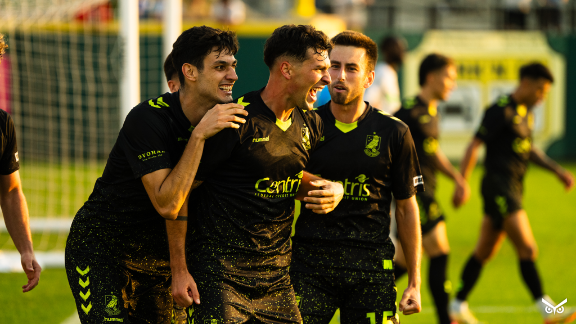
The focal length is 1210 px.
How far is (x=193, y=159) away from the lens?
18.3 feet

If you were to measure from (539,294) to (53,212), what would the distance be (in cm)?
1060

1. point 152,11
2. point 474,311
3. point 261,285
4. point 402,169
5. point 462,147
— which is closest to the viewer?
point 261,285

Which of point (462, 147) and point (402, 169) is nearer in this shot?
point (402, 169)

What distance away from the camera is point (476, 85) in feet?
113

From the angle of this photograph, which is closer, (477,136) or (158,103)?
(158,103)

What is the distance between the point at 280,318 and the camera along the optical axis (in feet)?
20.3

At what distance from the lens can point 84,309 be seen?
637 cm

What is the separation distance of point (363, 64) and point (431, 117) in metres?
4.34

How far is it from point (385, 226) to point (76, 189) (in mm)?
16324

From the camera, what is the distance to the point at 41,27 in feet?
67.9

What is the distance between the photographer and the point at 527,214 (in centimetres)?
2217

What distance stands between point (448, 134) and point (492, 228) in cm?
2252

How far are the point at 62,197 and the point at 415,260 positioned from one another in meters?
15.3

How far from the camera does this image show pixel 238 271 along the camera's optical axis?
5.96m

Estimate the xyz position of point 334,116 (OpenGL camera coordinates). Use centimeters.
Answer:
(29, 28, -749)

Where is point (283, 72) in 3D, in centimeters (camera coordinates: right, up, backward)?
(-2, 45, -610)

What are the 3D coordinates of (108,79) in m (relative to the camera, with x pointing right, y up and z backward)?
(-4.08, 1.89, -27.41)

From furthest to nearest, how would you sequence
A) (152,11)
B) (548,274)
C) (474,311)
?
(152,11) → (548,274) → (474,311)

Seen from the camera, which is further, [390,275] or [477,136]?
[477,136]

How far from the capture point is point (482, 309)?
39.5 feet

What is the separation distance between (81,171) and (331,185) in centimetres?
1964

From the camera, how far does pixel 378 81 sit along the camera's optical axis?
14687 mm
